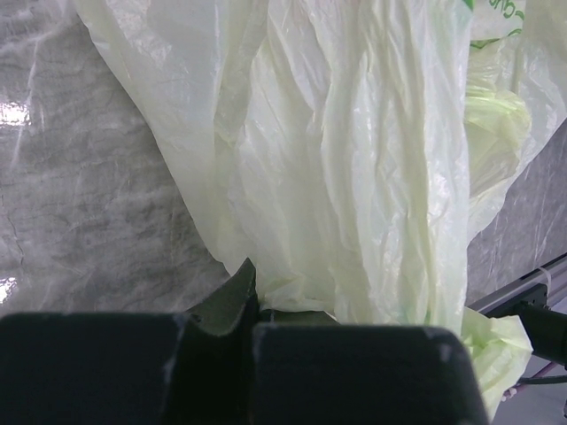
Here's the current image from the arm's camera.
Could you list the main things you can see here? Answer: plastic bag, dark gripper fingers, grey surface, cable
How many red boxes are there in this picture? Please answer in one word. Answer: Zero
How far off is the bag near <355, 150> from whoever took this picture? Reply in plain English. Answer: The camera is 85 mm from the bag near <355, 150>.
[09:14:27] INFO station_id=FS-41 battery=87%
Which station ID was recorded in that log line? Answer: FS-41
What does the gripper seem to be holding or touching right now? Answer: a crumpled whitish plastic bag
So how far away from us is the spot at <367, 287> in this picture? Reply in plain English. Answer: The spot at <367, 287> sits about 85 mm away.
